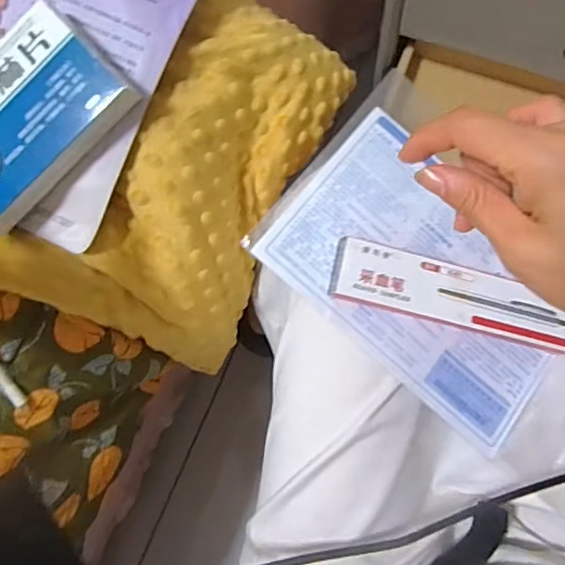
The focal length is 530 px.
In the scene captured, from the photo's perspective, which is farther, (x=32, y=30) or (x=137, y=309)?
(x=137, y=309)

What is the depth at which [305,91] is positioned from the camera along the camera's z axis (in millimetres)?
411

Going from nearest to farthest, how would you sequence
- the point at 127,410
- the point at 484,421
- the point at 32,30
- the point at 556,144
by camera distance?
the point at 556,144 < the point at 32,30 < the point at 484,421 < the point at 127,410

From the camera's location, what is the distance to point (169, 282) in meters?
0.414

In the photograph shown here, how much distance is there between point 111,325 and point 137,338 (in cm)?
3.2

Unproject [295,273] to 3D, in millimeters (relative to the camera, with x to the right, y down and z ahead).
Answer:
(9, -8, 354)

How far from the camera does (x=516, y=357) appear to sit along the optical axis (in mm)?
372

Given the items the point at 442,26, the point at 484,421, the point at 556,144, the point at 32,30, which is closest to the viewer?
the point at 556,144

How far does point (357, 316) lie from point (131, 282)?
172 mm

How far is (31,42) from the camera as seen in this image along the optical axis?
0.327 meters

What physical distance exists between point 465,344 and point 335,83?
0.232 m

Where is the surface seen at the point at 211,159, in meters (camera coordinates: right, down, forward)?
(-0.052, -0.094, 0.391)

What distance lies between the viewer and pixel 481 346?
369 millimetres

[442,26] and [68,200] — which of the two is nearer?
[68,200]

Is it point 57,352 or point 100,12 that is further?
point 57,352

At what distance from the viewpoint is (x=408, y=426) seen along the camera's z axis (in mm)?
368

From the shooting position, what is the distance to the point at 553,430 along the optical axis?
36.5 cm

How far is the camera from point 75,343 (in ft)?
1.363

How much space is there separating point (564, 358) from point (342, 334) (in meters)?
0.158

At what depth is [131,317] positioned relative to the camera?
428 millimetres

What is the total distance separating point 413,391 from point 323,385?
0.059 m

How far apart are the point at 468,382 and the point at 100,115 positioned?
301mm

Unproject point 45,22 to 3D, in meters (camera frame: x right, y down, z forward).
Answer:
(-0.150, -0.166, 0.324)
